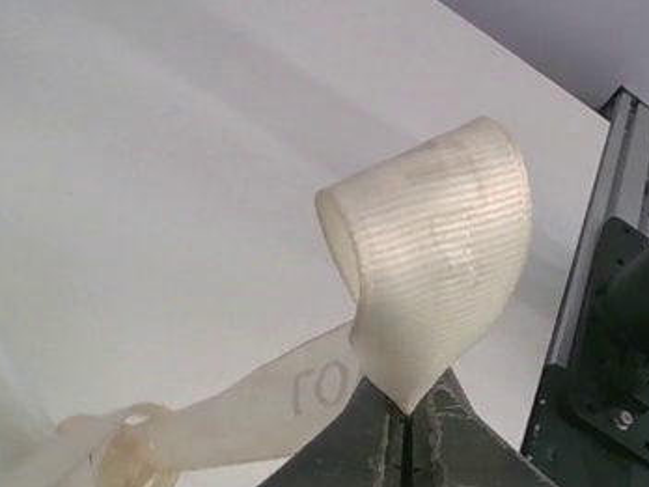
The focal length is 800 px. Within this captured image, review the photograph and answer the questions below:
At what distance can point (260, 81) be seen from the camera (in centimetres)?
51.6

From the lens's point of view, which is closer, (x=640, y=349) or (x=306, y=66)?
(x=640, y=349)

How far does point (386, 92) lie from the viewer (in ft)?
1.86

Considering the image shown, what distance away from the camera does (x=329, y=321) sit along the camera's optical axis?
41.0 cm

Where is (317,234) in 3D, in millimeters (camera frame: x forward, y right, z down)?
(449, -2, -5)

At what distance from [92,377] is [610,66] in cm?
56.3

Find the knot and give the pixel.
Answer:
[120, 446]

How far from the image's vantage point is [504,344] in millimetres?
452

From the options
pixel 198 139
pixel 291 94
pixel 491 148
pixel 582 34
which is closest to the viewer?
pixel 491 148

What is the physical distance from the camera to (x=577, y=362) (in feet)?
1.49

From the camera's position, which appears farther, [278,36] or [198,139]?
[278,36]

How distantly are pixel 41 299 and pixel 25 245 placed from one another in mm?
29

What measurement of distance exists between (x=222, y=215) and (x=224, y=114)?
0.260 feet

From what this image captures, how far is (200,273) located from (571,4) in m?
0.47

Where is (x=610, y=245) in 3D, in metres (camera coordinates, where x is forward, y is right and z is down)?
(0.545, 0.202, 0.001)

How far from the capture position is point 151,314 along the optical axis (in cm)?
37.2

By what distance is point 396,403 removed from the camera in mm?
113

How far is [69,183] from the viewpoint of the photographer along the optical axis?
1.320 ft
